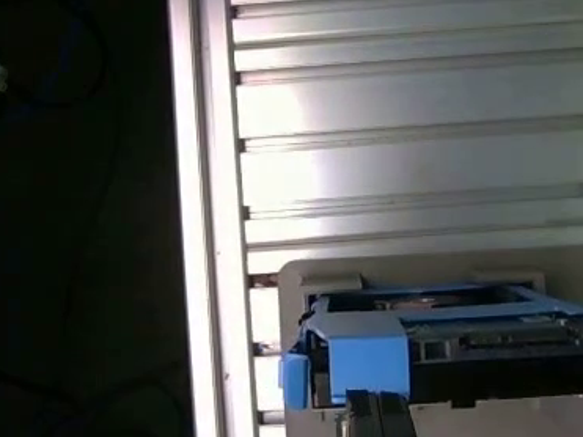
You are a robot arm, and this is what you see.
The disk at pixel (461, 343) sits 208 millimetres from the camera.
The camera is separated from the point at (516, 326) by 216 millimetres.
The camera is separated from the ribbed aluminium table at pixel (197, 189) by 371 millimetres.
Looking through the camera, the point at (167, 43) is about 1214 millimetres away.
From the viewpoint of this photo, the point at (486, 348) is 207 millimetres away.
Along the camera's viewing axis, the point at (95, 102) is 1227 millimetres out.
